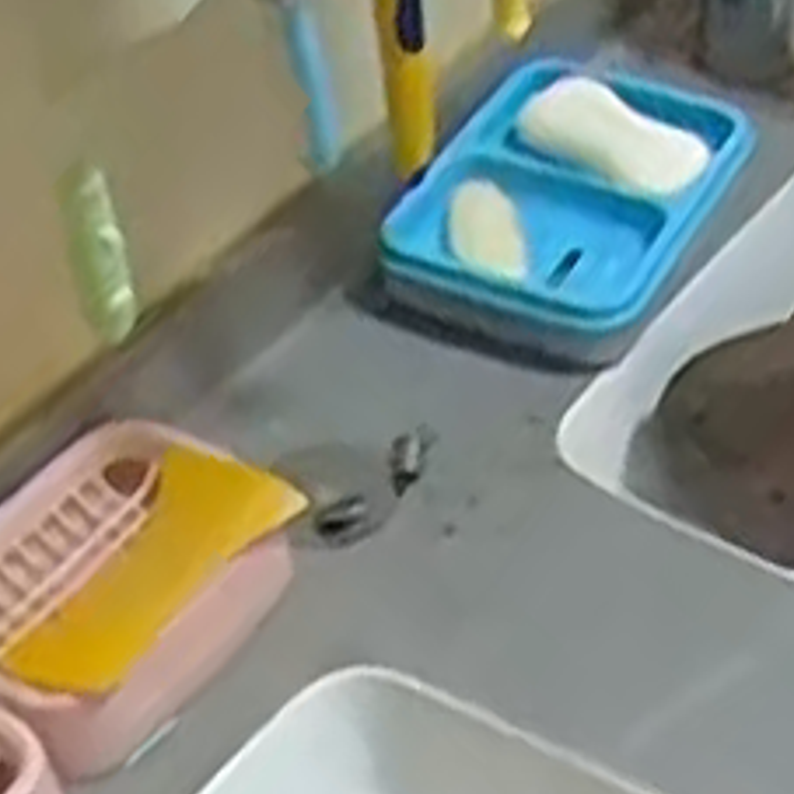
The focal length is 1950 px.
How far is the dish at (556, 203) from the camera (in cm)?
83.5
